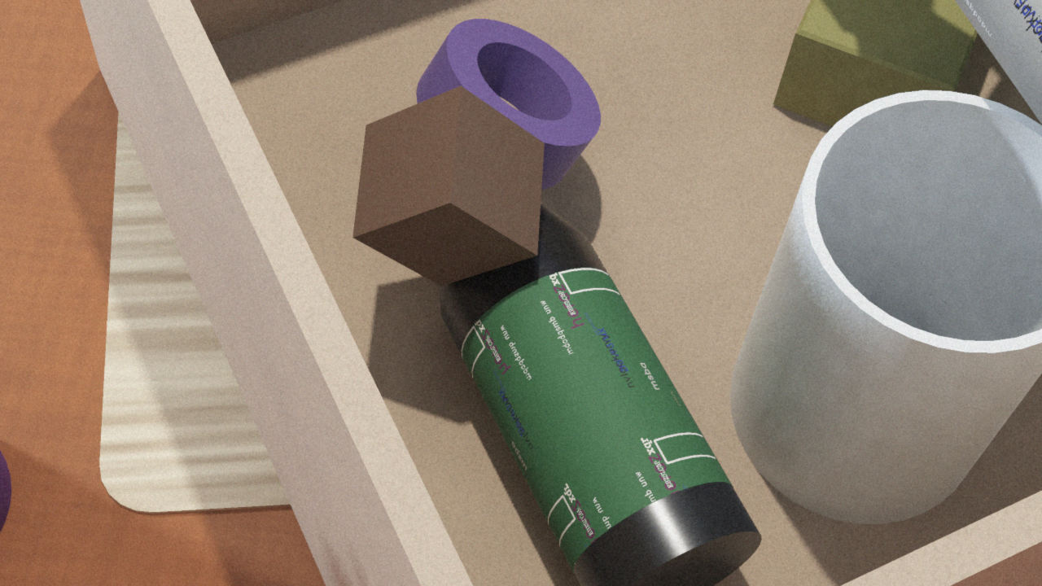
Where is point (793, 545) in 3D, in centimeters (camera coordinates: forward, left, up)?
(44.5, -7.7, -7.1)

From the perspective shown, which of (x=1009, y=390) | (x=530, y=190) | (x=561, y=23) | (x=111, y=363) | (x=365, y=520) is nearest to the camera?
(x=365, y=520)

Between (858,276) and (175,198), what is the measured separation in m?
0.200

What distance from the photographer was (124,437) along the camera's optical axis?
17.87 inches

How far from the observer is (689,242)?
494 mm

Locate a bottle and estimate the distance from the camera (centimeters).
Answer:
(596, 420), 40.8 centimeters

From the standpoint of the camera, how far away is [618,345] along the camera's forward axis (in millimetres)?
421

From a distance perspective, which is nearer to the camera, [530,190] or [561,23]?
[530,190]

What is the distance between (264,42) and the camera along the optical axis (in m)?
0.525

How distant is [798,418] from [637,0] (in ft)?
0.611

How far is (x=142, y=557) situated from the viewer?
1.435 feet

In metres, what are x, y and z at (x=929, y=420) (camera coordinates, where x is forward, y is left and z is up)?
(0.390, -0.101, -0.032)

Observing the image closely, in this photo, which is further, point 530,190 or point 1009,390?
point 530,190

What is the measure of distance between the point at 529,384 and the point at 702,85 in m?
0.153

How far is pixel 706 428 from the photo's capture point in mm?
462

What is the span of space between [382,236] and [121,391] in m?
0.103

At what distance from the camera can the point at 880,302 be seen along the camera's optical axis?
48.0 centimetres

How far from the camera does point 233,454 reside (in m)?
0.453
